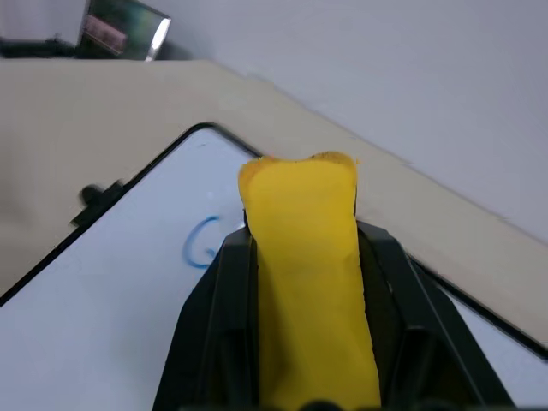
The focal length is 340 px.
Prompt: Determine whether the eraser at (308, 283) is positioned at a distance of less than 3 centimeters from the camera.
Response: Nope

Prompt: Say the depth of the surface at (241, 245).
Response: The surface at (241, 245) sits about 8.5 centimeters away.

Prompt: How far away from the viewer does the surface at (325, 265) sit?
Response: I'd estimate 8.2 centimeters.

